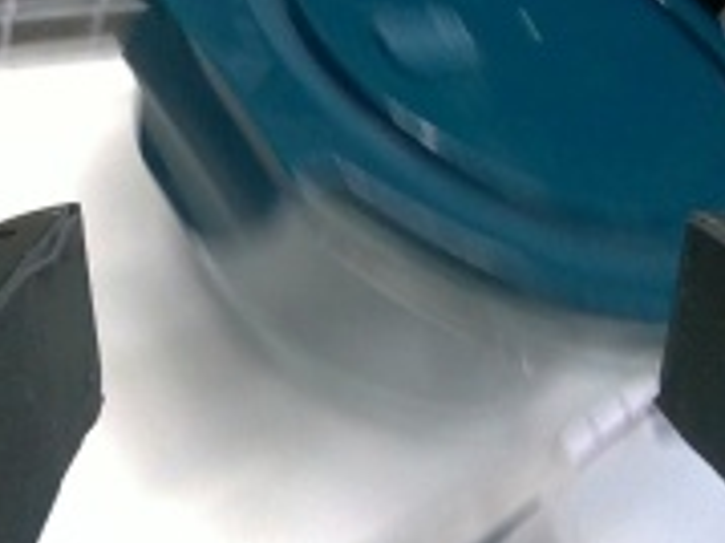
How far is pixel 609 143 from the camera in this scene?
0.595ft

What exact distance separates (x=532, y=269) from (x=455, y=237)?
0.015m

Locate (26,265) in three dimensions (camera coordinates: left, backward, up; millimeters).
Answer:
(34, -88, 1)

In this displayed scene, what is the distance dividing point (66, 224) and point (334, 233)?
0.054m

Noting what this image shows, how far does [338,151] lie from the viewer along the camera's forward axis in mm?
147

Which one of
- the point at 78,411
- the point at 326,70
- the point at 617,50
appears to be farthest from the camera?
the point at 617,50

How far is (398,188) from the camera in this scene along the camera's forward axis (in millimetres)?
148

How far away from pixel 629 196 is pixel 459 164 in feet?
0.122

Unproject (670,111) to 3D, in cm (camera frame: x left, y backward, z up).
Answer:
(-6.9, -20.0, 3.6)

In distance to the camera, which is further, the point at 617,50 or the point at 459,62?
the point at 617,50

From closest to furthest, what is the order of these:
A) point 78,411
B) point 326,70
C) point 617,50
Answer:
point 78,411
point 326,70
point 617,50

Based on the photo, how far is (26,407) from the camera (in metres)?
0.086

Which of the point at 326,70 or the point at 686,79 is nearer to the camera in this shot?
the point at 326,70

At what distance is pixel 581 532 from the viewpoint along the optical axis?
0.375 metres

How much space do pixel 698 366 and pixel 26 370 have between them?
0.075 meters

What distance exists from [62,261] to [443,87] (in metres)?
0.094

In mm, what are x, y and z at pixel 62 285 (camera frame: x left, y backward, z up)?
(33, -96, -2)

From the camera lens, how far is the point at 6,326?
0.267 ft

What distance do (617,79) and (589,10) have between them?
2.6 cm

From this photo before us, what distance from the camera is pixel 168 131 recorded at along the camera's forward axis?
6.25 inches

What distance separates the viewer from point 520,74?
0.603ft

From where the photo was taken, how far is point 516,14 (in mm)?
200
